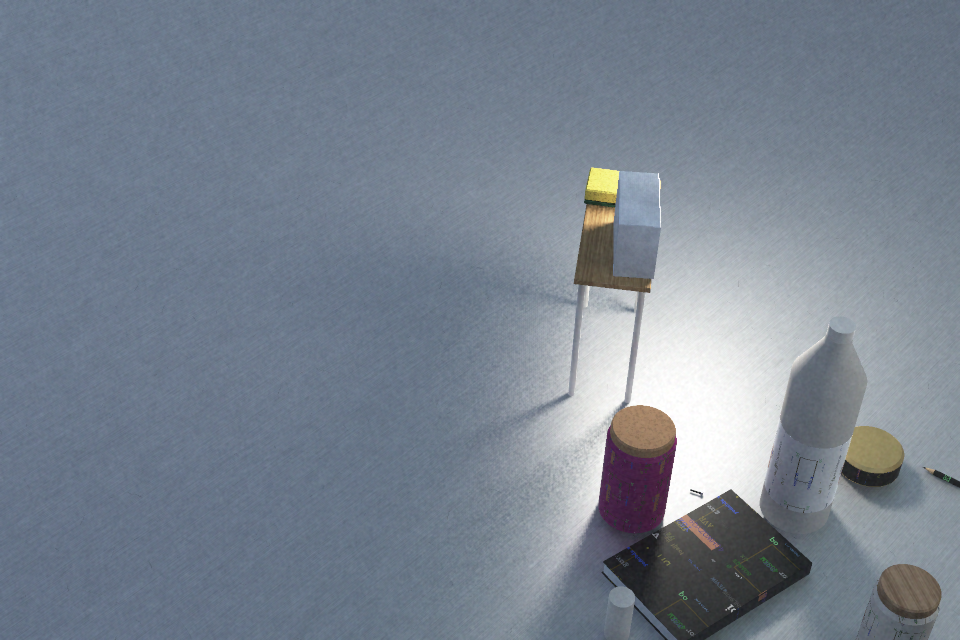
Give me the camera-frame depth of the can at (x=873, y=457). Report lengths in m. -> 1.77
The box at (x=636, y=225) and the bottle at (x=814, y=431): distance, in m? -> 0.33
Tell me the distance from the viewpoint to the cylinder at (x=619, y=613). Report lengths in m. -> 1.55
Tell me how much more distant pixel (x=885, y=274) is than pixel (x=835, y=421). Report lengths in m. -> 0.53
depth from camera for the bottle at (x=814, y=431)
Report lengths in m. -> 1.60
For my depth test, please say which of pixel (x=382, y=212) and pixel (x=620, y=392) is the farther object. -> pixel (x=382, y=212)
